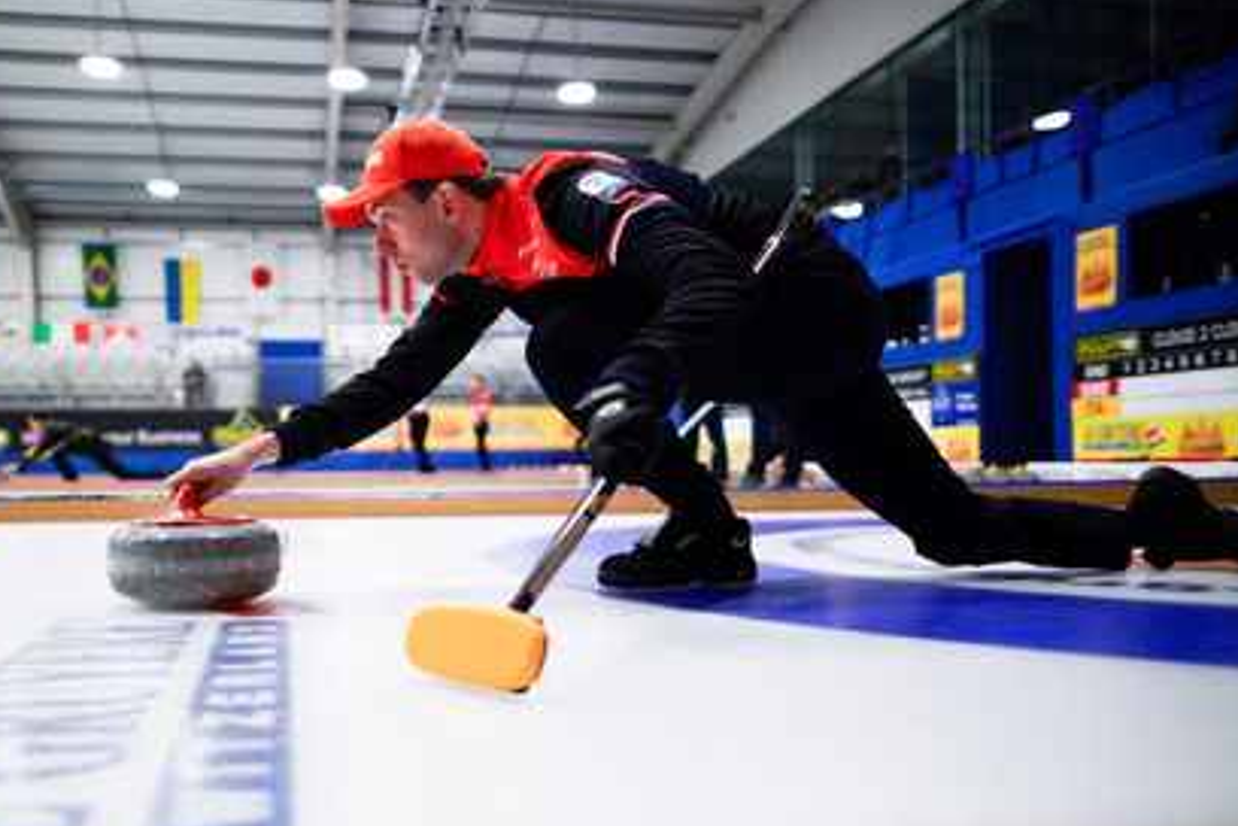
the black glove breadth (metres):
0.1
the black pants at <845, 453> estimated length (metres):
1.3
the black jacket at <638, 314> - width (metres):
0.5
the orange baseball cap vs the black pants at <845, 453> closest:
orange baseball cap
the orange baseball cap max extent (metres):
0.3
range to the curling stone at <192, 557> (metres):
1.9
